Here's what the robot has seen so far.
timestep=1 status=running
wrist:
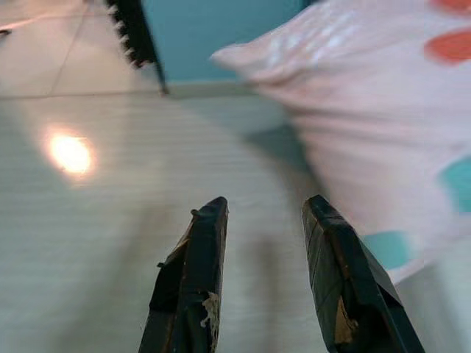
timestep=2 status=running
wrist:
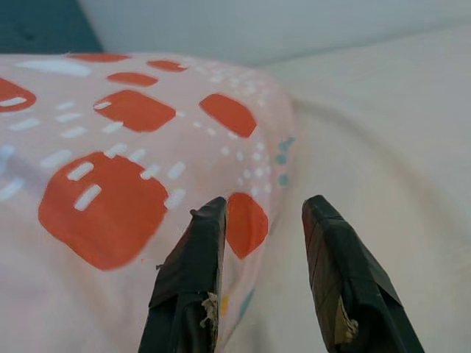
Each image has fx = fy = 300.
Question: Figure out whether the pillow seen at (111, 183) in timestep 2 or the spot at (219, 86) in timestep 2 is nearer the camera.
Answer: pillow seen at (111, 183) in timestep 2

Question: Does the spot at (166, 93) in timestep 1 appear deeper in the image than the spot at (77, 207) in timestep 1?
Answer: Yes.

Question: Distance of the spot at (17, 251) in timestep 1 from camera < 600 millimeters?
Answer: No.

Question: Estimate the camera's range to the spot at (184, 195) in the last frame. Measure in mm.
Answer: 165

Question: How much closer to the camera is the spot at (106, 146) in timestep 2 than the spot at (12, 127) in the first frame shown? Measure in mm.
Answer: 785

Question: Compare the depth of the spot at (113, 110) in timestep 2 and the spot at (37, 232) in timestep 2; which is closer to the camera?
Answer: spot at (37, 232) in timestep 2

